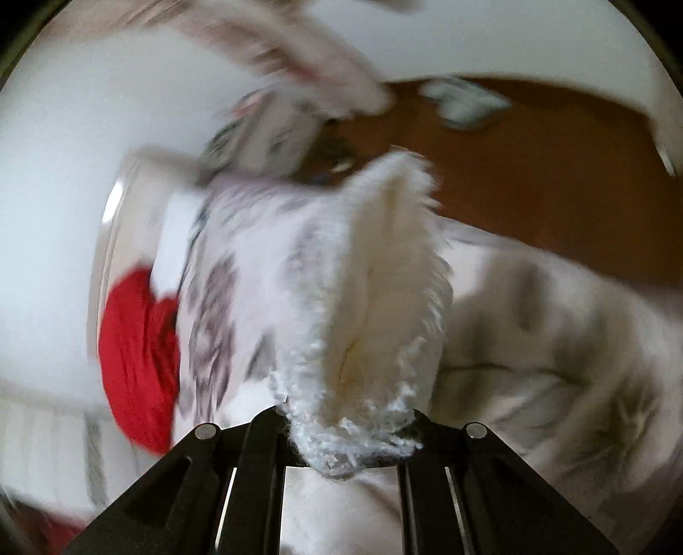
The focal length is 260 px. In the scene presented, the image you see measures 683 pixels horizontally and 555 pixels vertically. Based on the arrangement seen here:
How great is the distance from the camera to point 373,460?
6.2 cm

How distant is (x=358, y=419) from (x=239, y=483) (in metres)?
0.038

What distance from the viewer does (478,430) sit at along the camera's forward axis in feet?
0.209

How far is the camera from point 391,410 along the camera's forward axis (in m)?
0.071

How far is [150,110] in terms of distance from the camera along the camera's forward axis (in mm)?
885

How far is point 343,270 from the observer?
8.3 centimetres

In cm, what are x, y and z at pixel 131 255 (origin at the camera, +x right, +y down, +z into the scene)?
(-110.1, -17.2, 105.8)

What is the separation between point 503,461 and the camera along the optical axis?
0.049 meters

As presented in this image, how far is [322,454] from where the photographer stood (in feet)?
0.208

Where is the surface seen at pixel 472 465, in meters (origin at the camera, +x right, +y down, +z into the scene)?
(0.034, 0.046, 0.050)

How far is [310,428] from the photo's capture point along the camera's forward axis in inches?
2.58

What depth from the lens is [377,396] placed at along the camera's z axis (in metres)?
0.074

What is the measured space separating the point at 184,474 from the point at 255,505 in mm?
24

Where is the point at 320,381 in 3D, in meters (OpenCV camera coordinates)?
(-0.005, 0.026, 0.071)

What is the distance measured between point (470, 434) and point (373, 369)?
0.038m
